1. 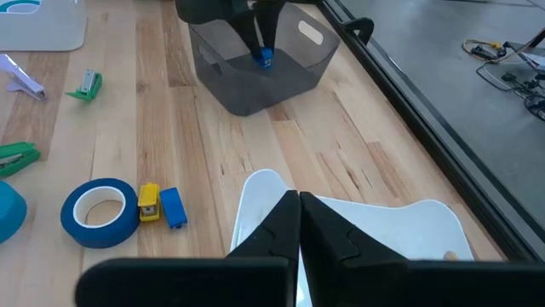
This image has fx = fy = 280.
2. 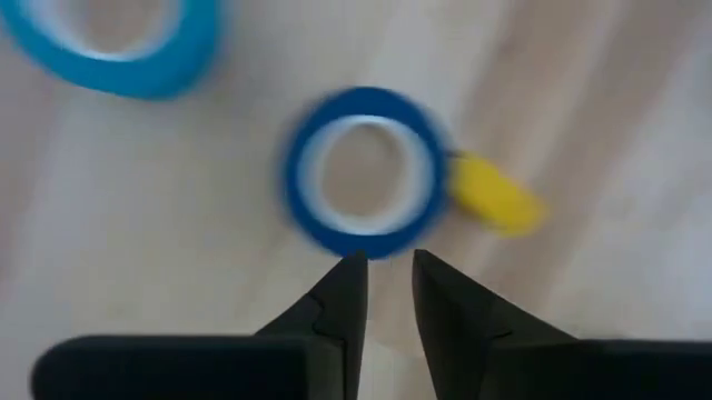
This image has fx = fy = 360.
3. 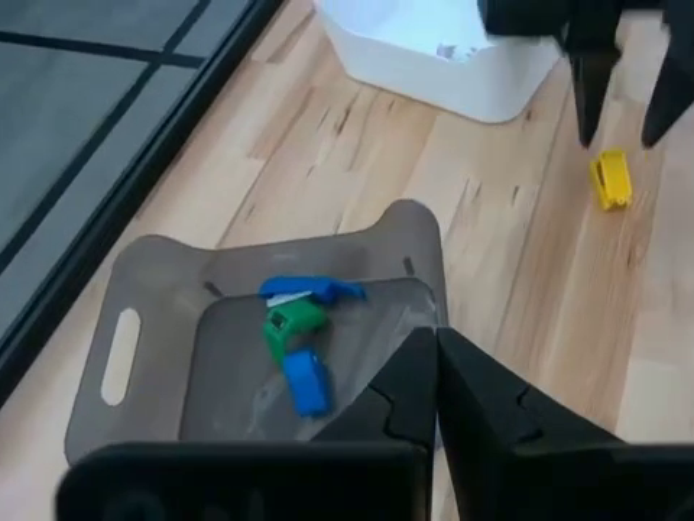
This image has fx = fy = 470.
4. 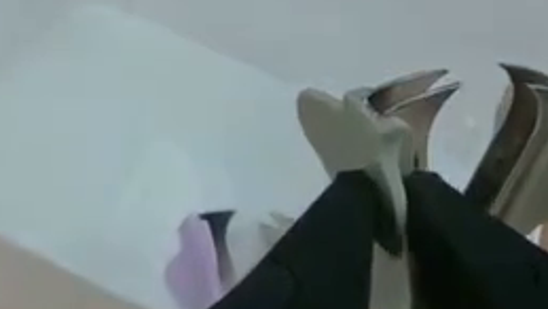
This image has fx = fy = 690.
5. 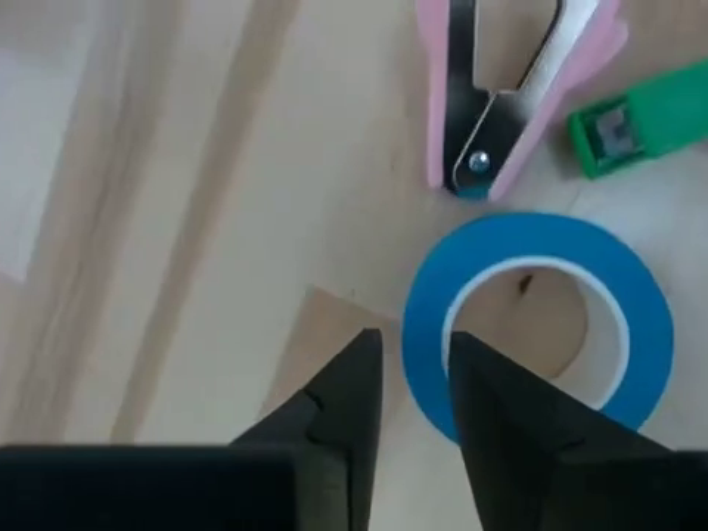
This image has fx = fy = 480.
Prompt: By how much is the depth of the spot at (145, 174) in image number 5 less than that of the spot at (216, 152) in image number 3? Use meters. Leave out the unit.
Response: 0.29

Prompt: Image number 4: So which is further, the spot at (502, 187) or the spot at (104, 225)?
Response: spot at (104, 225)

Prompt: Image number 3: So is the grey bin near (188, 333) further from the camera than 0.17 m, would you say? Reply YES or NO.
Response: YES

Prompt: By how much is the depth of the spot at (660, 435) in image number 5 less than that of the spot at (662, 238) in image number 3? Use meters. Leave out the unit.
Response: 0.16

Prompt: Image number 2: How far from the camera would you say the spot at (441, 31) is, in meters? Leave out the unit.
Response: 0.15

